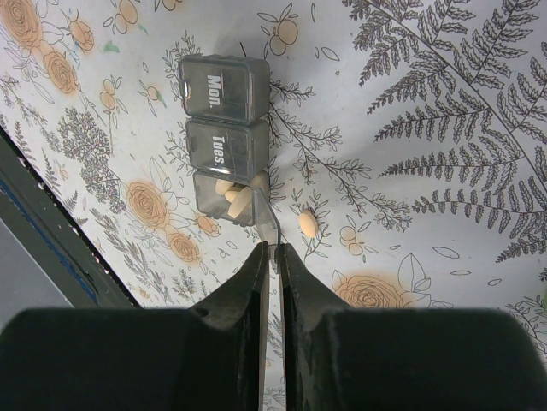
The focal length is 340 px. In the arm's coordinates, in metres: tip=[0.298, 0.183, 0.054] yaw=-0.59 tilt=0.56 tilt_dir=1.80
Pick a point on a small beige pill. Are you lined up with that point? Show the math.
Small beige pill: at (308, 223)
Going straight down, the gripper lands at: (309, 206)
Offset right in the image ≈ 0.002 m
Offset up in the image ≈ -0.008 m
Image right, in the arm's axes = (cos(yaw), sin(yaw)) = (cos(-0.59), sin(-0.59)) = (0.831, -0.556)
Image up, in the arm's axes = (-sin(yaw), cos(yaw)) = (0.556, 0.831)
Move = offset right · image right + offset up · image up = 0.002 · (0.831, -0.556) + (-0.008) · (0.556, 0.831) = (-0.003, -0.008) m
Target = tip + move = (0.298, 0.183) + (-0.003, -0.008) = (0.295, 0.175) m
Distance to move = √((-0.003)² + (-0.008)²) = 0.009 m
Lined up (within 0.02 m)? 0.009 < 0.02, so yes
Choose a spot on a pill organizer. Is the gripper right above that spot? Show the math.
Pill organizer: at (225, 87)
Going straight down, the gripper lands at: (309, 206)
Offset right in the image ≈ -0.033 m
Offset up in the image ≈ 0.064 m
Image right, in the arm's axes = (cos(yaw), sin(yaw)) = (cos(-0.59), sin(-0.59)) = (0.831, -0.556)
Image up, in the arm's axes = (-sin(yaw), cos(yaw)) = (0.556, 0.831)
Move = offset right · image right + offset up · image up = -0.033 · (0.831, -0.556) + 0.064 · (0.556, 0.831) = (0.008, 0.072) m
Target = tip + move = (0.298, 0.183) + (0.008, 0.072) = (0.306, 0.255) m
Distance to move = √(0.008² + 0.072²) = 0.072 m
Lined up (within 0.02 m)? 0.072 ≥ 0.02, so no
